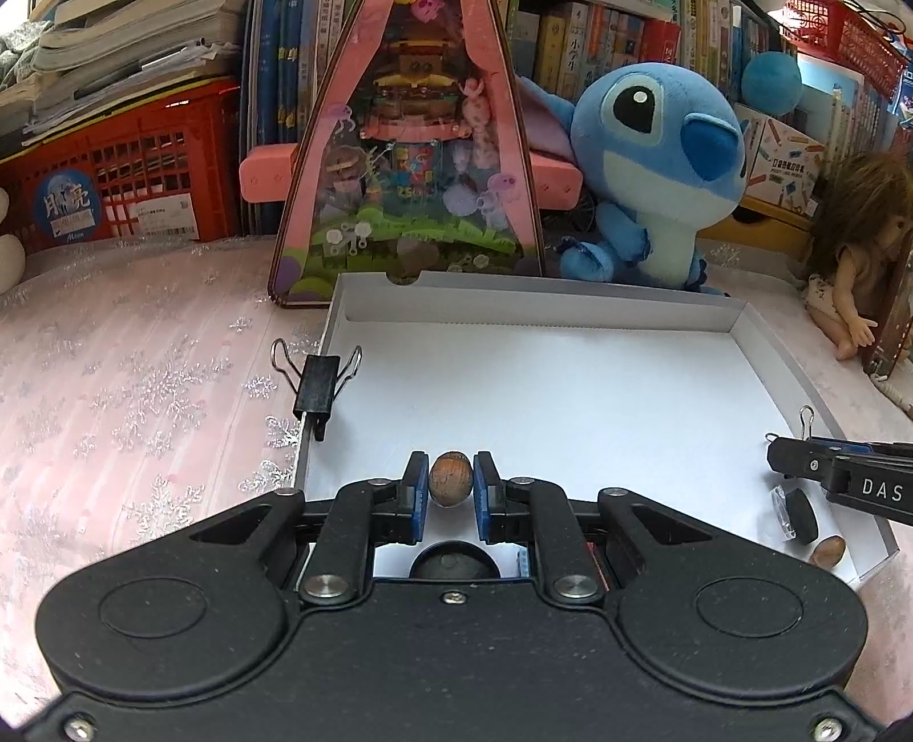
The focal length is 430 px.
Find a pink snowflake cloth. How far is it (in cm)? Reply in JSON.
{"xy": [143, 388], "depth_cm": 19.3}
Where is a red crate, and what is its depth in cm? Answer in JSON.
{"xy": [114, 177], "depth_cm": 25.4}
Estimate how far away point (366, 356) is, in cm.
23.2
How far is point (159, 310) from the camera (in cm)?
24.0
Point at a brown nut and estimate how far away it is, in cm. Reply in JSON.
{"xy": [451, 478], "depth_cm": 15.1}
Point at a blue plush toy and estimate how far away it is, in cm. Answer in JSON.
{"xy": [657, 172], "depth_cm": 22.7}
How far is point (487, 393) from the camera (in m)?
0.222
